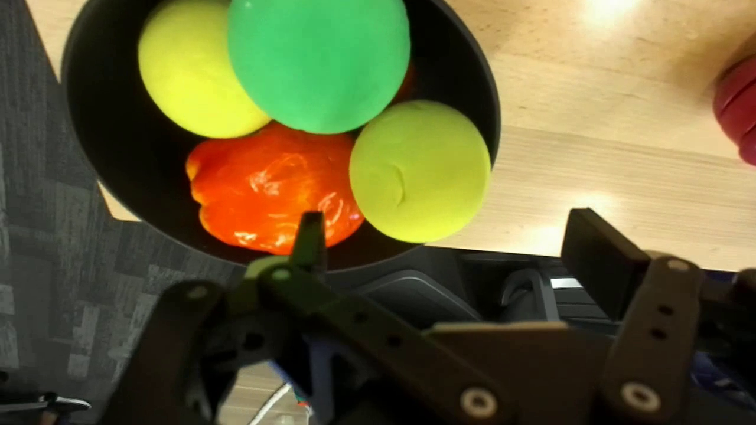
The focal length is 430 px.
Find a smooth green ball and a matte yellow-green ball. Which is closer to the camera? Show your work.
Smooth green ball: pixel (319, 51), depth ≈ 13.6 cm
Matte yellow-green ball: pixel (421, 160), depth ≈ 16.7 cm
Depths: 13.6 < 16.7
Answer: smooth green ball
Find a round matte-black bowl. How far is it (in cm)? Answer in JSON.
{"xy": [137, 146], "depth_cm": 19.5}
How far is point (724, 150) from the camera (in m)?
0.28
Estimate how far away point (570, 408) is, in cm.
7.4
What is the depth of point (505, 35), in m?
0.21
